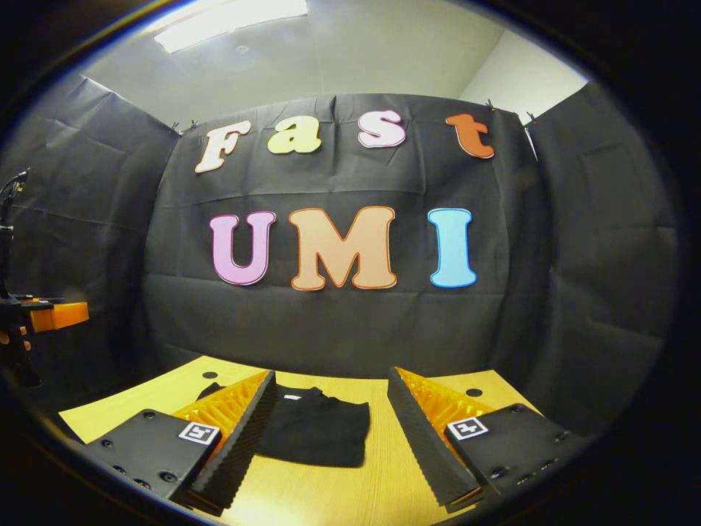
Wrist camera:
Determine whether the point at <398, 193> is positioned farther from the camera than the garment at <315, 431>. yes
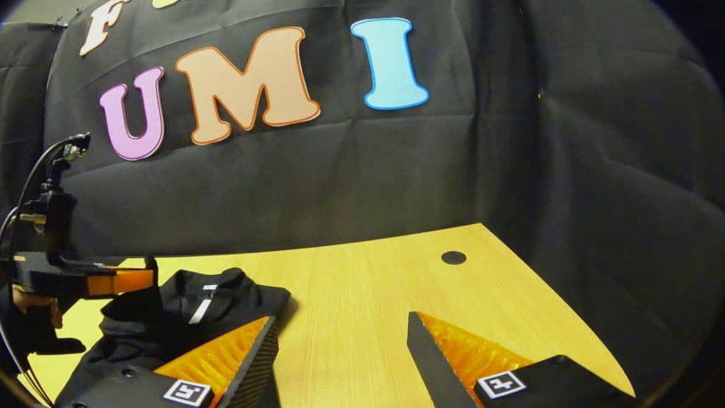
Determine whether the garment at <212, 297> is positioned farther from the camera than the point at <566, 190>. no
